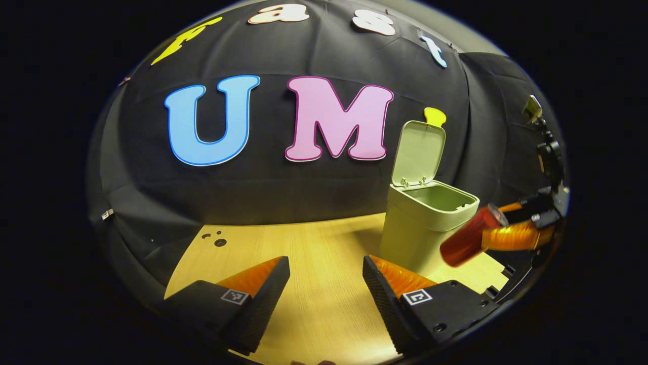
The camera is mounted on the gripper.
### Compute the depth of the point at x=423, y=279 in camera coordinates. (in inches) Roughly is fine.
approximately 3 in

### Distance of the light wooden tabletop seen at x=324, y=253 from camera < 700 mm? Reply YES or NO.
YES

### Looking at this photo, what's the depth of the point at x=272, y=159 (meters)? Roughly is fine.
approximately 0.44 m

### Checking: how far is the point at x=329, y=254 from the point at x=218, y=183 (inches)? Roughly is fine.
approximately 17 in

